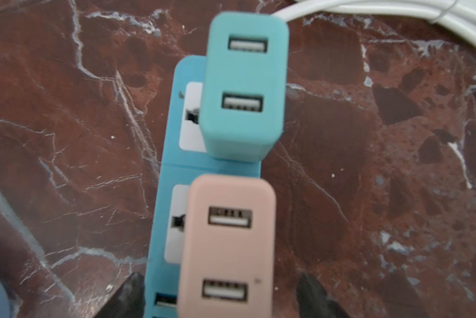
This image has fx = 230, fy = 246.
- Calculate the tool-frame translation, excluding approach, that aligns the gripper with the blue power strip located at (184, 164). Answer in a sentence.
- Move the gripper 15 mm to the left and 32 mm up.
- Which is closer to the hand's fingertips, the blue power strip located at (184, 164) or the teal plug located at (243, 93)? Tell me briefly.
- Closest is the blue power strip.
